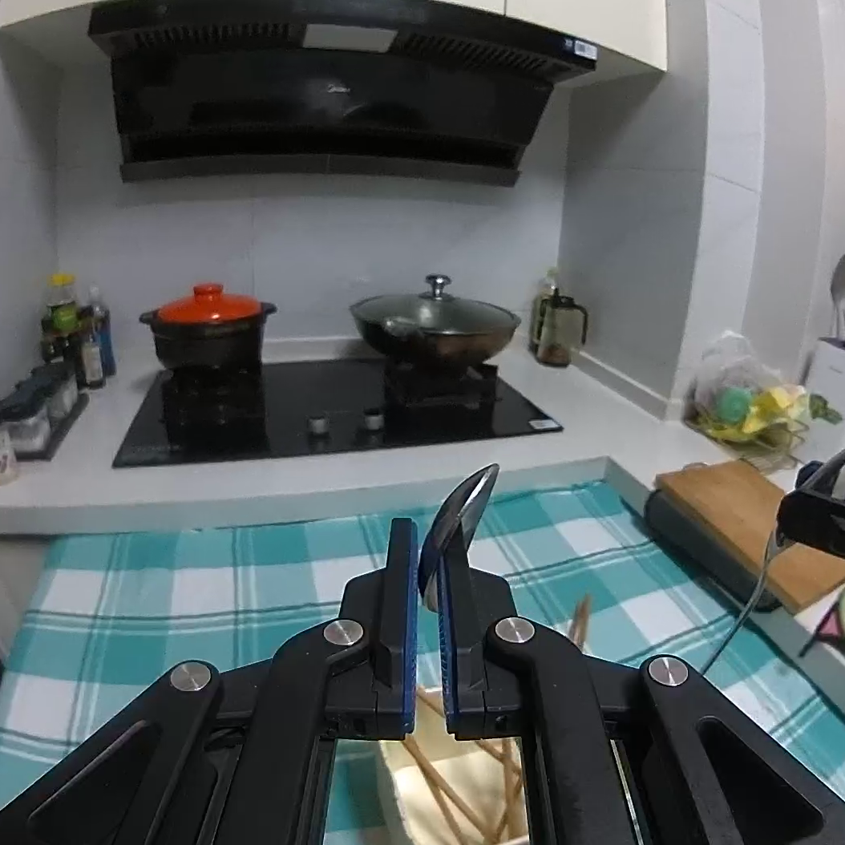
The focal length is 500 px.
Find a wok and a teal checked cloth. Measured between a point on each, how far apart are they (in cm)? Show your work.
Wok: pixel (433, 326), depth: about 82.3 cm
Teal checked cloth: pixel (170, 597), depth: about 49.4 cm
Offset in the image plane: about 47.4 cm
Depth offset = 82.3 - 49.4 = 32.9 cm
Distance = sqrt(offset in the image plane^2 + depth offset^2) = sqrt(47.4^2 + 32.9^2) = 57.7 cm
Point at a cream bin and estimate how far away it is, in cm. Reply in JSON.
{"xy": [425, 831], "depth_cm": 28.0}
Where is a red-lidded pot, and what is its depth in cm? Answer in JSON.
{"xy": [210, 330], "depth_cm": 74.2}
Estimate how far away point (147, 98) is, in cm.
67.6
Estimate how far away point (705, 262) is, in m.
0.810
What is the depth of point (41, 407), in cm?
63.1
